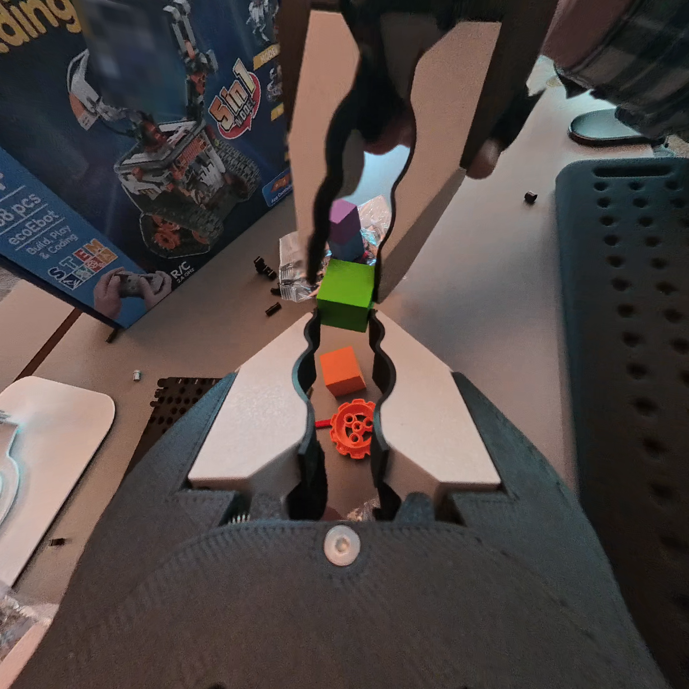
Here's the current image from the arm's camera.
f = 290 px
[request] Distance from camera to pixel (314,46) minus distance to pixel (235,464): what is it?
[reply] 47 millimetres behind.
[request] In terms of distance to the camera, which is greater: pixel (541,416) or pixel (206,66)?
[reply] The more distant is pixel (206,66).
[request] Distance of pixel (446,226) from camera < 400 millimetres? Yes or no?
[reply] yes
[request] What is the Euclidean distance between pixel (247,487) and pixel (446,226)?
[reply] I'd say 295 millimetres.
